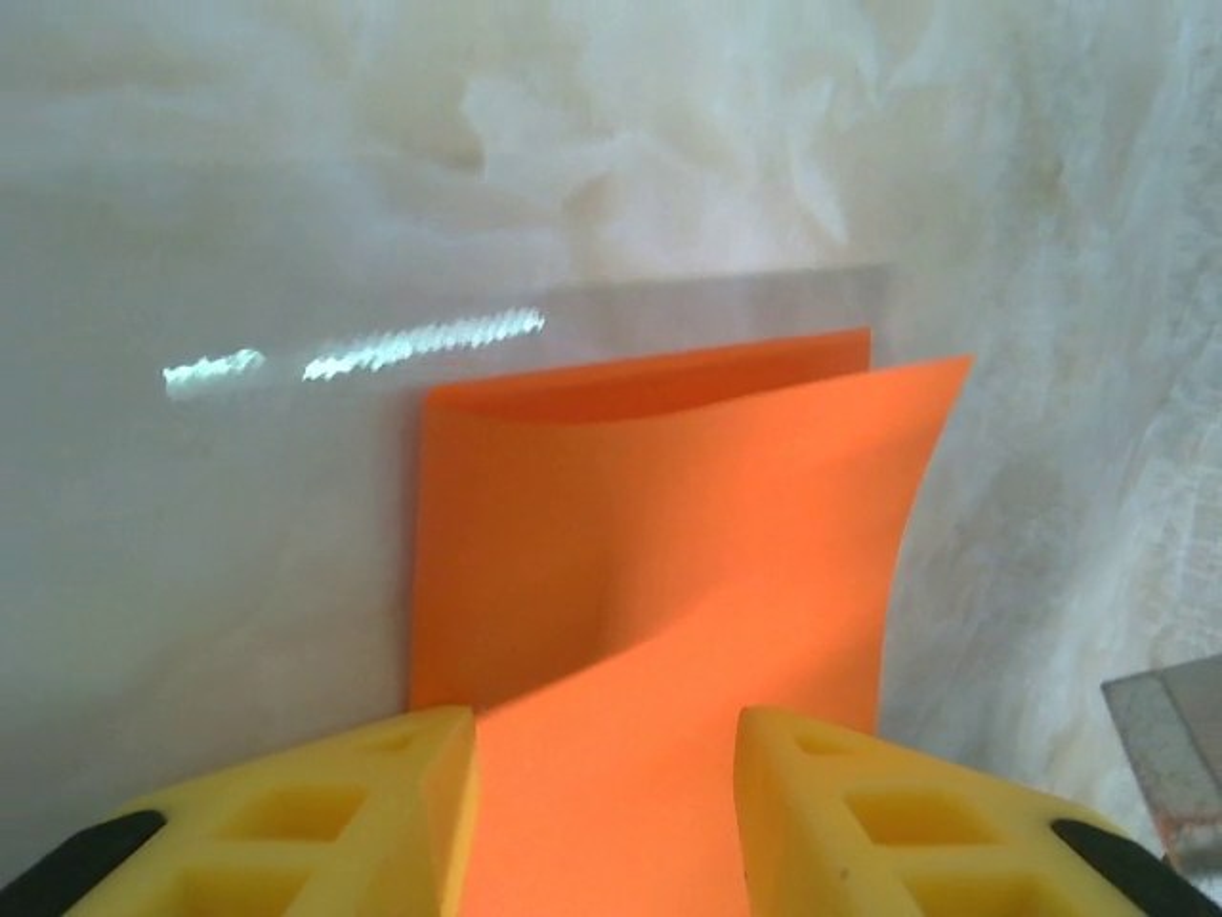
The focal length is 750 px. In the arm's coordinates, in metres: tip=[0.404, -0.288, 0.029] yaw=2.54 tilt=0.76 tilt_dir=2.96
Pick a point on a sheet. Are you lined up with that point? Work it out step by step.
Sheet: at (669, 554)
Spot straight below the gripper: (555, 708)
Error right in the image ≈ 0.020 m
Error up in the image ≈ 0.019 m
Image right, in the arm's axes = (cos(yaw), sin(yaw)) = (cos(2.54), sin(2.54)) = (-0.824, 0.566)
Image up, in the arm's axes = (-sin(yaw), cos(yaw)) = (-0.566, -0.824)
Move = error right × image right + error up × image up = 0.020 × (-0.824, 0.566) + 0.019 × (-0.566, -0.824) = (-0.027, -0.004) m
New position = tip + move = (0.404, -0.288) + (-0.027, -0.004) = (0.377, -0.292) m
Length of the move = √((-0.027)² + (-0.004)²) = 0.027 m
Lined up (within 0.02 m)? 0.027 ≥ 0.02, so no
